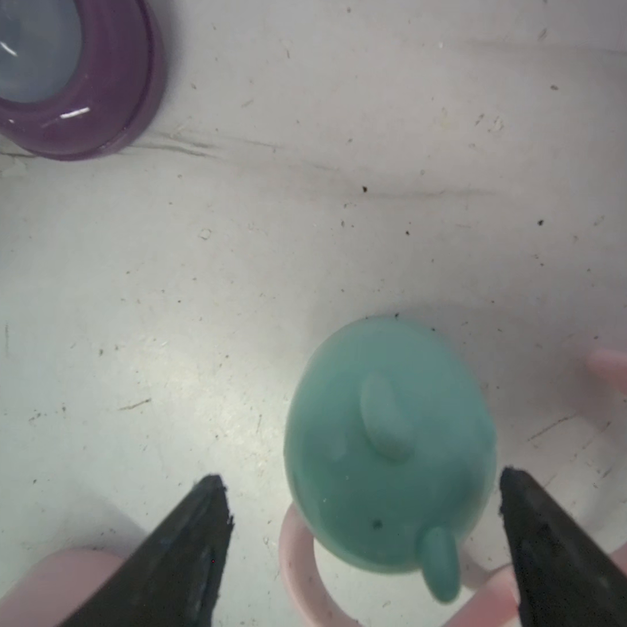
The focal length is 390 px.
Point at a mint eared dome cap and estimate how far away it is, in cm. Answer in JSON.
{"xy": [390, 445], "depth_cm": 9.2}
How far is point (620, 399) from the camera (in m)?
0.141
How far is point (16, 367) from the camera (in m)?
0.150
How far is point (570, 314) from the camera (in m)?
0.140
